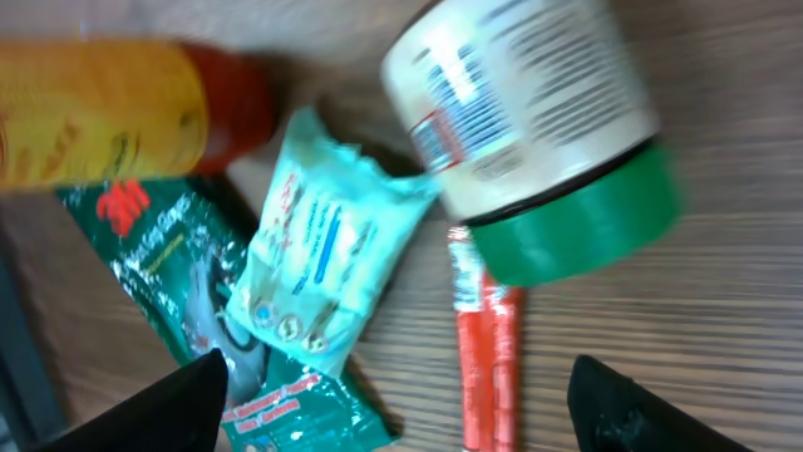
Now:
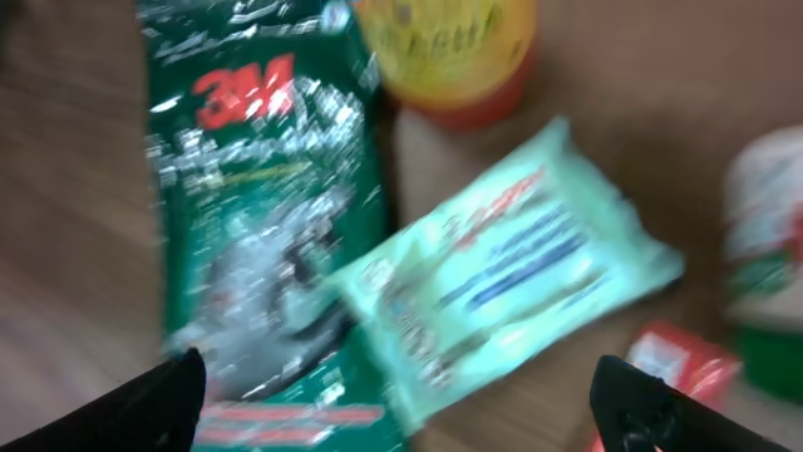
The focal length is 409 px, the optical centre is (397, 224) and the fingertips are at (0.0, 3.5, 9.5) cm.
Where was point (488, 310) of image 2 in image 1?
[326, 284]
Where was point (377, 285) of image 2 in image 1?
[244, 306]
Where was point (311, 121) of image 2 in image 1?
[166, 202]
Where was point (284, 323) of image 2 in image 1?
[237, 342]
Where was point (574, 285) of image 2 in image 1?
[357, 243]
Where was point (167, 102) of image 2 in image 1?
[94, 231]
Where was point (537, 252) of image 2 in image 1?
[324, 232]
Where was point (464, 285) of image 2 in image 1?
[304, 274]
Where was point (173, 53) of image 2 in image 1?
[75, 196]
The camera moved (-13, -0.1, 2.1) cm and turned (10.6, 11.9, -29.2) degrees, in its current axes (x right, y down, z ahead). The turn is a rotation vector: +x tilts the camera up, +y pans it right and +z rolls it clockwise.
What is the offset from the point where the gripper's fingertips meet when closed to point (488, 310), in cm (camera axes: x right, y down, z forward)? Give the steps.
Match in image 1: (326, 284)
Lens distortion: small
Without the rotation = (326, 284) rotated by (-10.6, -11.9, 29.2) degrees = (190, 297)
Parallax in x = 190 - 488 = -298 px
Pixels from centre = 190 - 397 = -207 px
Depth = (focal length * move right - pixels from centre * move ahead) / parallax = (409 * (-13) - (-207) * 2.1) / (-298) = (-5317 - (-434.7)) / (-298) = -4882.3 / (-298) = 16.4 cm
Right of the camera = (x - centre x) * depth / focal length = (488 - 397) * 16.4 / 409 = 3.6 cm
Down from the camera = (y - centre y) * depth / focal length = (310 - 224) * 16.4 / 409 = 3.4 cm
From the fingertips = (right, down, depth) - fingertips = (3.6, 3.4, 16.4) - (0.0, 3.5, 9.5) = (3.6, -0.1, 6.9) cm
Between the fingers? no
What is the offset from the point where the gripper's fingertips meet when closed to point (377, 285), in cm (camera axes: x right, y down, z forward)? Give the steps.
Match in image 1: (244, 306)
Lens distortion: small
Without the rotation = (244, 306) rotated by (-10.6, -11.9, 29.2) degrees = (86, 275)
Parallax in x = 86 - 377 = -291 px
Pixels from centre = 86 - 397 = -311 px
Depth = (focal length * move right - pixels from centre * move ahead) / parallax = (409 * (-13) - (-311) * 2.1) / (-291) = (-5317 - (-653.1)) / (-291) = -4663.9 / (-291) = 16.0 cm
Right of the camera = (x - centre x) * depth / focal length = (377 - 397) * 16.0 / 409 = -0.8 cm
Down from the camera = (y - centre y) * depth / focal length = (285 - 224) * 16.0 / 409 = 2.4 cm
From the fingertips = (right, down, depth) - fingertips = (-0.8, 2.4, 16.0) - (0.0, 3.5, 9.5) = (-0.8, -1.1, 6.5) cm
Between the fingers? no
